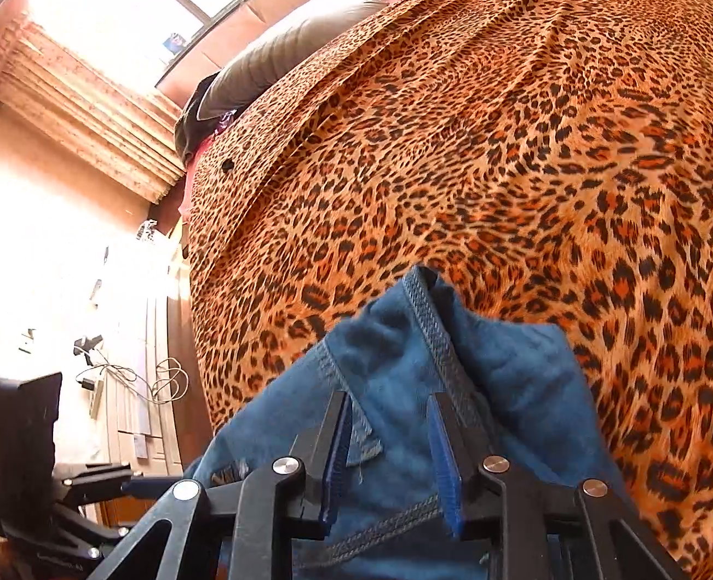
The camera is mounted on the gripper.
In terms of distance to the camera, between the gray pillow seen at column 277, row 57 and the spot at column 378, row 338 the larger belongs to the gray pillow seen at column 277, row 57.
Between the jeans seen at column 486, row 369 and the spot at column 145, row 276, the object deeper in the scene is the spot at column 145, row 276.
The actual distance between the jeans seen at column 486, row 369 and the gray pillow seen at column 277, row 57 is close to 0.79m.
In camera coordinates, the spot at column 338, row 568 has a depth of 0.14m.
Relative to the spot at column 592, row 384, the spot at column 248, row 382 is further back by 0.14m.
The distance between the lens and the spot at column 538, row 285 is 0.18m.
